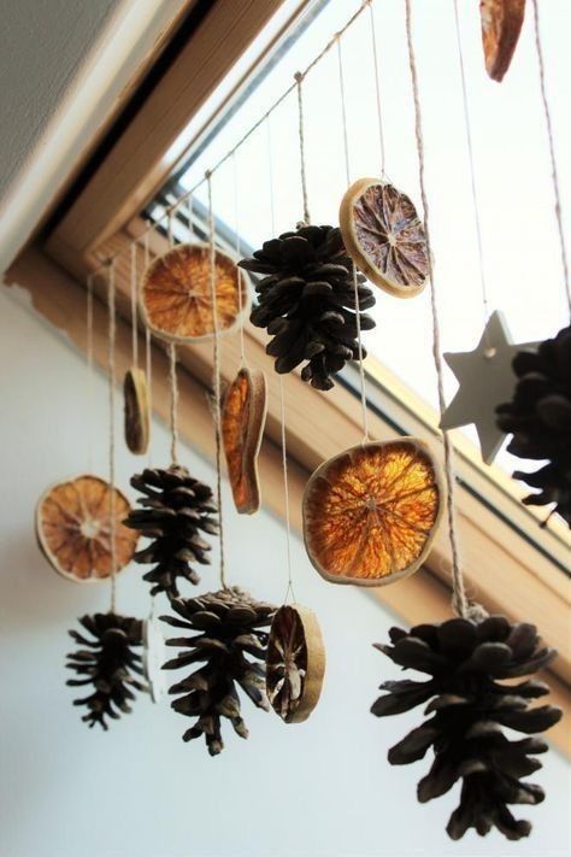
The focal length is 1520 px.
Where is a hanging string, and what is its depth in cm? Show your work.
Location: (217, 375)
Edges: (206, 172), (224, 588)
Apparent size = √((224 - 206)² + (588 - 172)²) = 416 px
Actual size ≈ 21.5 cm
Depth = focal length · actual size / apparent size = 1520 · 21.5 / 416 = 78.6 cm
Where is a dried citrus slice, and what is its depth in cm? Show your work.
Location: (372, 512)
Edges: (323, 576), (424, 445)
Apparent size = √((424 - 323)² + (576 - 445)²) = 165 px
Actual size ≈ 7.0 cm
Depth = focal length · actual size / apparent size = 1520 · 7.0 / 165 = 64.5 cm
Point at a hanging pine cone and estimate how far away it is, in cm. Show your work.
Location: (472, 715)
Edges: (453, 618), (508, 838)
Apparent size = √((508 - 453)² + (838 - 618)²) = 227 px
Actual size ≈ 8.2 cm
Depth = focal length · actual size / apparent size = 1520 · 8.2 / 227 = 54.9 cm
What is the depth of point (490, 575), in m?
0.981
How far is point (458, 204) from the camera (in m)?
0.900
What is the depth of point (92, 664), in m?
0.937
